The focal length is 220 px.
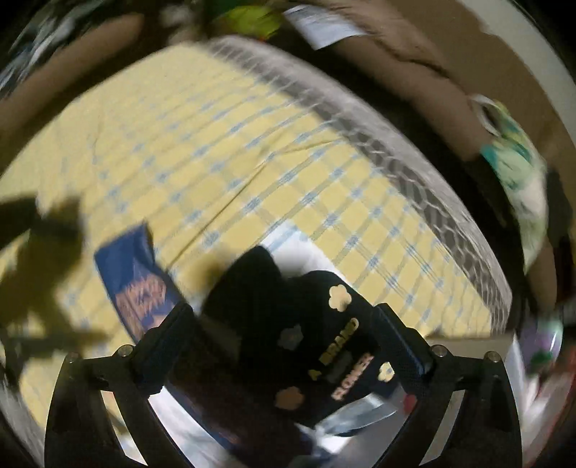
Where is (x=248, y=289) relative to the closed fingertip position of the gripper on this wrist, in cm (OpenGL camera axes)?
(-2.2, 0.5, -0.6)

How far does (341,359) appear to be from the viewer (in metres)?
0.148

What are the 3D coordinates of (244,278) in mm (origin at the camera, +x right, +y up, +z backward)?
(-23, -25, -135)

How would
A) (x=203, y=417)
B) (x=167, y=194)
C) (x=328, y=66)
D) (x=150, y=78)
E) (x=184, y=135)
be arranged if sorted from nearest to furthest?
(x=203, y=417)
(x=167, y=194)
(x=184, y=135)
(x=150, y=78)
(x=328, y=66)

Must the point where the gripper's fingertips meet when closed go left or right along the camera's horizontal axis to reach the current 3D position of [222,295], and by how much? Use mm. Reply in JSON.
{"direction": "left", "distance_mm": 38}

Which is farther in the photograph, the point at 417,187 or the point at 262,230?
the point at 417,187

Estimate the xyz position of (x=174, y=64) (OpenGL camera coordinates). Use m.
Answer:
(-0.173, 0.281, -0.242)

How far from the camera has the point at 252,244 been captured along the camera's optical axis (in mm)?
180

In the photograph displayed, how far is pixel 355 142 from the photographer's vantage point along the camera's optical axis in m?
0.252

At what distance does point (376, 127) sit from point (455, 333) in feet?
0.993

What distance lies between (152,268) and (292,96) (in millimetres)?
267

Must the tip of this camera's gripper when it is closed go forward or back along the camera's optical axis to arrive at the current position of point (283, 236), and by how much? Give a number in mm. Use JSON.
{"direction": "forward", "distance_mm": 55}

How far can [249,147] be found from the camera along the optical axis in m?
0.207

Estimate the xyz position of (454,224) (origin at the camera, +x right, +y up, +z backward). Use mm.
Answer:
(253, 22, -254)

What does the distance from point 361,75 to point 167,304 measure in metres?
0.837

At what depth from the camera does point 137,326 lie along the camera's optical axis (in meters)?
0.124

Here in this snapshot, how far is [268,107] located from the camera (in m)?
0.235

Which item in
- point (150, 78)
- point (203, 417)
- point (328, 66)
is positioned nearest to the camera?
point (203, 417)

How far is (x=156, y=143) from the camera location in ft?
0.619

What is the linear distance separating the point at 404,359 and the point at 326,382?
0.310 ft

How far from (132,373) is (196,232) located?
0.424ft

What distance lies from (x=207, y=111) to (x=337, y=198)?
0.582ft

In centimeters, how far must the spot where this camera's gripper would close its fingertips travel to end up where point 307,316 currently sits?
3.0

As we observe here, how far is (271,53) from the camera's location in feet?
0.986

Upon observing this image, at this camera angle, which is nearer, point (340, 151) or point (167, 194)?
point (167, 194)

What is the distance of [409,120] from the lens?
59.3 centimetres

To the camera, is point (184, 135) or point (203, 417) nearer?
point (203, 417)
